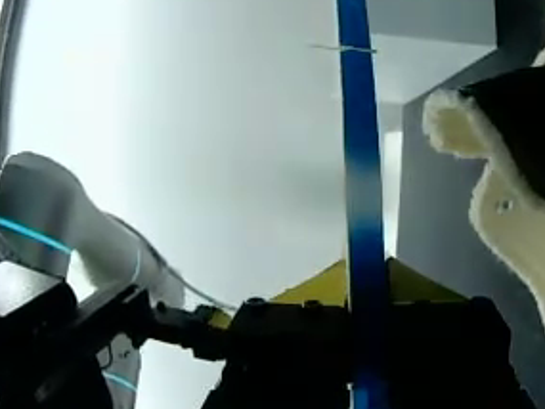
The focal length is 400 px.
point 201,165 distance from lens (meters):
1.70
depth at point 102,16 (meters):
1.65
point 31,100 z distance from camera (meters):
1.76
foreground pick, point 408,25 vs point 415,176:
point 408,25
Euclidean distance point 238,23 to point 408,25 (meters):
1.40
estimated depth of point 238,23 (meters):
1.58
